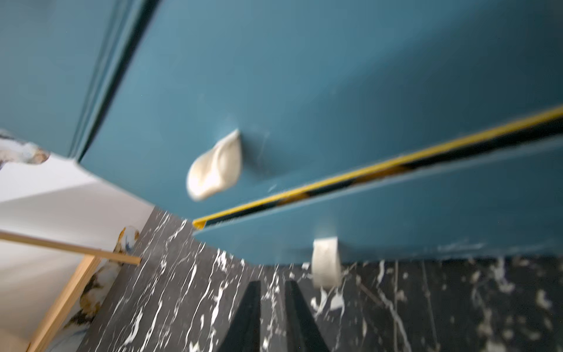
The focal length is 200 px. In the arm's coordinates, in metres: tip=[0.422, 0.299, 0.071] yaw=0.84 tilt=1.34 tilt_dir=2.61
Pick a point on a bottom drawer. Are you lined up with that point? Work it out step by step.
Bottom drawer: pixel (426, 213)
Going straight down, the gripper lands at: (274, 290)
Error right in the image: about 0.071 m
Error up in the image: about 0.014 m
Image right, in the arm's axes = (cos(yaw), sin(yaw)) = (cos(0.84), sin(0.84)) = (0.667, 0.745)
Image up, in the arm's axes = (-sin(yaw), cos(yaw)) = (-0.745, 0.667)
Move = error right * image right + error up * image up = 0.071 * (0.667, 0.745) + 0.014 * (-0.745, 0.667) = (0.037, 0.062) m
Goal = tip + move = (0.422, 0.299) + (0.037, 0.062) = (0.459, 0.361) m
Distance to move = sqrt(0.037^2 + 0.062^2) = 0.072 m
Lined up (within 0.02 m)? 0.072 >= 0.02, so no
